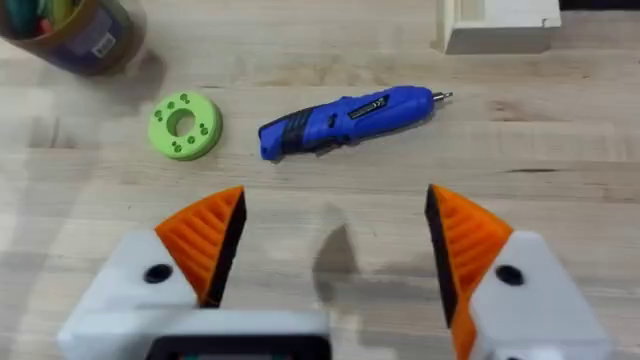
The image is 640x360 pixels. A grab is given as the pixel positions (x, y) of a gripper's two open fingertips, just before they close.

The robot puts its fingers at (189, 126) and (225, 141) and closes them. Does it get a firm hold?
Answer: Yes

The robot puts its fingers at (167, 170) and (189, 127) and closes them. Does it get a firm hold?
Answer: Yes

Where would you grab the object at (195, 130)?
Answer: [[188, 127], [214, 95]]

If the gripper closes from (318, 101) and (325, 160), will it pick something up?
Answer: Yes

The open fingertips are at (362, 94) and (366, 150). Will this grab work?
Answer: Yes

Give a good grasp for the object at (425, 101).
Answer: [[331, 94], [359, 157]]

